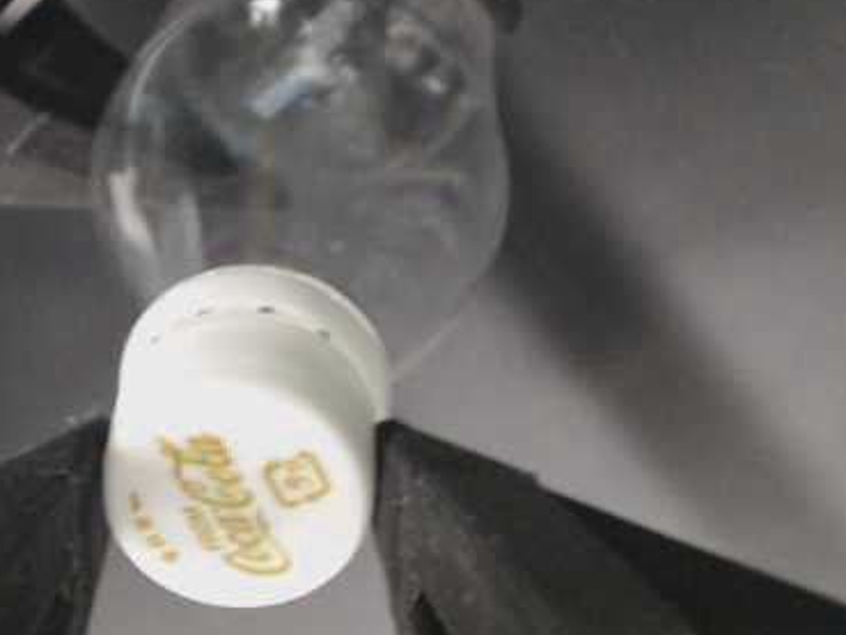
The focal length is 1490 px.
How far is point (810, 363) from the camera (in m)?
0.35
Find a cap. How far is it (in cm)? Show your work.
Position in the image: (244, 471)
Edges: (222, 606), (266, 268)
Apparent span = sqrt((266 - 222)^2 + (606 - 268)^2) = 341 px
Physical span: about 3.8 cm
Depth = focal length * physical span / apparent span = 1490 * 3.8 / 341 = 16.6 cm
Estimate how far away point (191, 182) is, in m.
0.20
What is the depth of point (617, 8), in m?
0.32
